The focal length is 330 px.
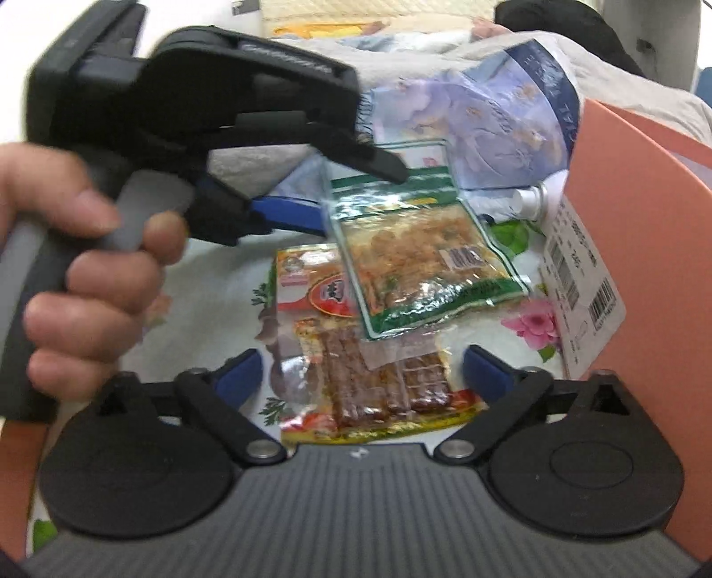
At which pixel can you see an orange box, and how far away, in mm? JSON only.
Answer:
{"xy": [632, 230], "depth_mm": 90}

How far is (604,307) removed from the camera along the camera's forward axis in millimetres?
108

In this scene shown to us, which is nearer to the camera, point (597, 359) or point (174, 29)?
point (597, 359)

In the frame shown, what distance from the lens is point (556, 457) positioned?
0.047 m

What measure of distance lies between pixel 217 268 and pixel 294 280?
57mm

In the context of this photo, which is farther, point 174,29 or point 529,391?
point 174,29

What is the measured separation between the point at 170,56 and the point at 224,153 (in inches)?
5.06

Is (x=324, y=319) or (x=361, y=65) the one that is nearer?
(x=324, y=319)

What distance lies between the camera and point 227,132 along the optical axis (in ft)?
0.409

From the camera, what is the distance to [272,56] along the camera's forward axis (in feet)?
0.332

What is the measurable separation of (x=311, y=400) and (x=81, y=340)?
100 millimetres

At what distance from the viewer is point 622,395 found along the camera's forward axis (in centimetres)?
6.6

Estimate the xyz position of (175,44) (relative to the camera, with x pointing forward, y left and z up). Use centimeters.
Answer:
(7.9, 6.4, 7.9)

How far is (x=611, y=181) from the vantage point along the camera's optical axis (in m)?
0.104

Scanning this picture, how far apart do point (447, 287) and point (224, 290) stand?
0.433ft

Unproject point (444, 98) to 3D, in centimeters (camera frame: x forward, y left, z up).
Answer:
(21.9, -6.3, 13.3)

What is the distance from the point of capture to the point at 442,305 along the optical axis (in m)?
0.168

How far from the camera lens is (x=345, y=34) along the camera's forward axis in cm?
106.3
